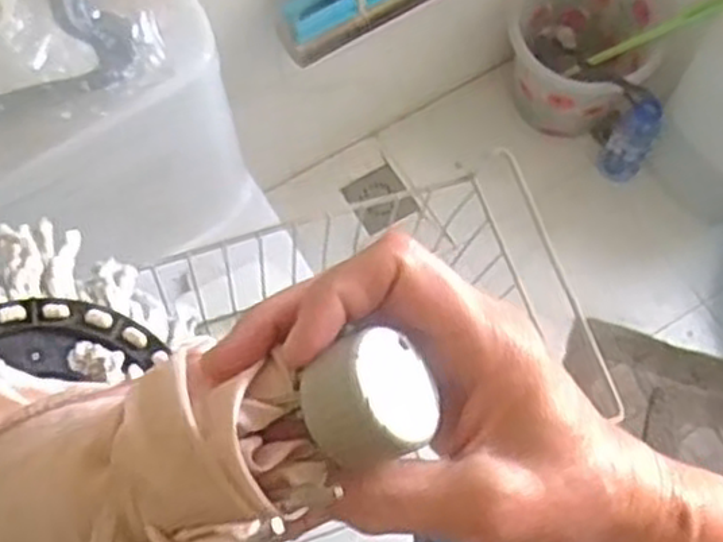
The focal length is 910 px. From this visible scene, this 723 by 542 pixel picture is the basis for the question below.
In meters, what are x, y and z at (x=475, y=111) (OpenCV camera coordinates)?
(0.203, -0.285, 1.614)

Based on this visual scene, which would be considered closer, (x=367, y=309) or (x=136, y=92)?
(x=367, y=309)

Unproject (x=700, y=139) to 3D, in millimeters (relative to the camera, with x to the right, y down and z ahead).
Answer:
(525, -203, 1401)

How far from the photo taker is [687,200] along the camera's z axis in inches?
59.89

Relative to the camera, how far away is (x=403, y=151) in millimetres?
1617

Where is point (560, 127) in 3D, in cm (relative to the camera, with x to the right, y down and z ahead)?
(34.4, -24.9, 156.8)

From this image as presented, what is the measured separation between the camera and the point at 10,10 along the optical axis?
0.78m

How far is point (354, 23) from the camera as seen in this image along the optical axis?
1103mm

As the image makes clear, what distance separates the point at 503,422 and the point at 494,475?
17mm

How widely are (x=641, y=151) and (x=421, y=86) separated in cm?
38.8

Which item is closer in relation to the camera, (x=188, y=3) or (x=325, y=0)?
(x=188, y=3)

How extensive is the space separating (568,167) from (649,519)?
128.9cm

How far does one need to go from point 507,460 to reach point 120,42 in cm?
64.0

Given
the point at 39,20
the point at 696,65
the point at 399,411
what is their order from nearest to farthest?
1. the point at 399,411
2. the point at 39,20
3. the point at 696,65

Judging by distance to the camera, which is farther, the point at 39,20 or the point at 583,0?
the point at 583,0

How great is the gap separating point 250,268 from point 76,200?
0.20 meters

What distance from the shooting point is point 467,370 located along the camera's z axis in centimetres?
28.8

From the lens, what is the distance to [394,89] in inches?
61.63

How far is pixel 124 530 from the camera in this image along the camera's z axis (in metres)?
0.32

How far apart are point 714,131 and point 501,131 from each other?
0.38 metres

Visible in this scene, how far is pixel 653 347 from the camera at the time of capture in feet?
4.72

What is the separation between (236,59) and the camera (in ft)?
3.87

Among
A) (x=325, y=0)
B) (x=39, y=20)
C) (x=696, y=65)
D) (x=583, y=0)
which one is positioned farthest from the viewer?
(x=583, y=0)
